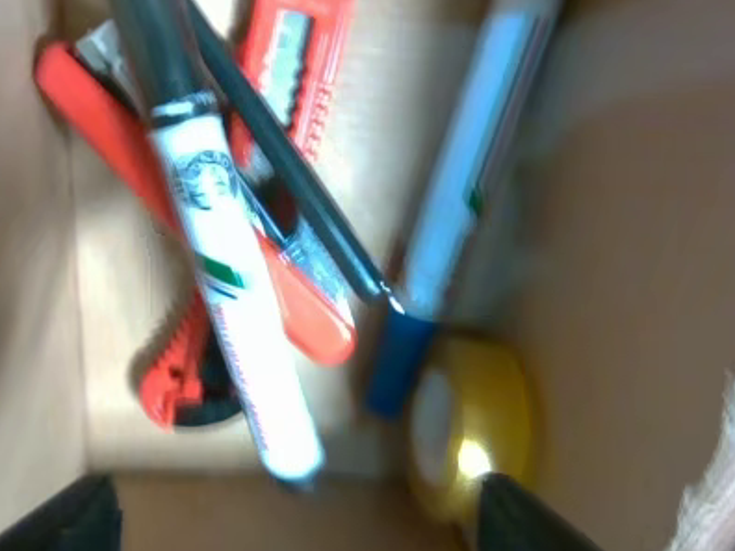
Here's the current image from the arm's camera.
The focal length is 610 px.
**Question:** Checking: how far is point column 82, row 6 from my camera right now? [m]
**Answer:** 0.141 meters

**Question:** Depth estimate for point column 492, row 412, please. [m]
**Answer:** 0.169 meters

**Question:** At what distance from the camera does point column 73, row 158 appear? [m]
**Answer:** 0.156 meters

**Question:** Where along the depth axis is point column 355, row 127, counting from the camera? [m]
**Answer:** 0.170 meters

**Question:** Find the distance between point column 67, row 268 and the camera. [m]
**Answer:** 0.162 meters

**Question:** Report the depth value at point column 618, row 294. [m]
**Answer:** 0.138 meters

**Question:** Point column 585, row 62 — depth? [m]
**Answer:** 0.153 meters

